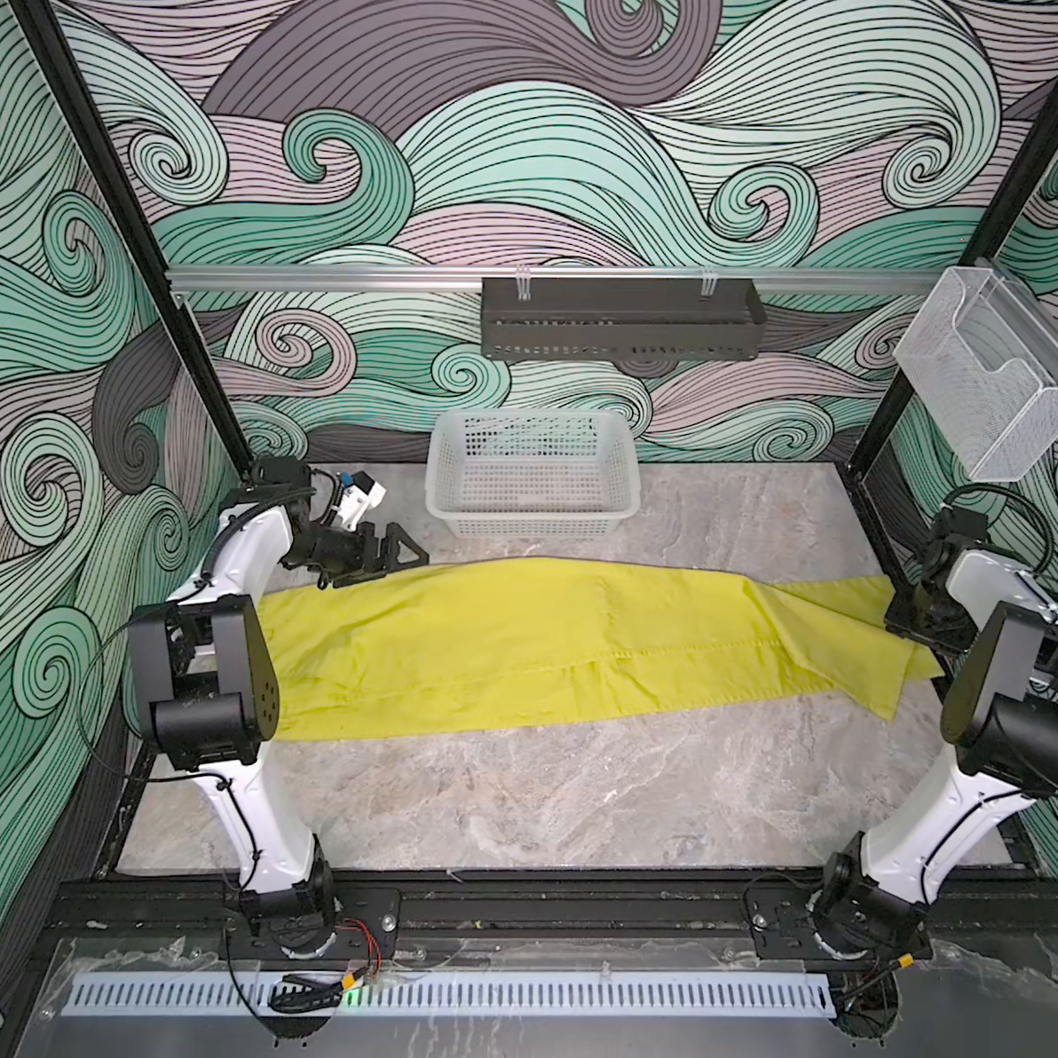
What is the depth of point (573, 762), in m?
0.878
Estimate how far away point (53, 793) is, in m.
0.769
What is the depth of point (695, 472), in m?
1.243
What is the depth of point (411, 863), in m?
0.797
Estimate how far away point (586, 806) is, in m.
0.840
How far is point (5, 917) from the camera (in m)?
0.697
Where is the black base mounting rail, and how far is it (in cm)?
(86, 915), 75.7 cm
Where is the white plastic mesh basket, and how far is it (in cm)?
(497, 475), 121.4 cm
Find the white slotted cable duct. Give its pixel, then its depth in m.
(89, 995), 0.711 m
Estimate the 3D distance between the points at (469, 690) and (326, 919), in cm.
33.8
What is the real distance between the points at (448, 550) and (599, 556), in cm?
25.8
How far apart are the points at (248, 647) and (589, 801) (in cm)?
52.5
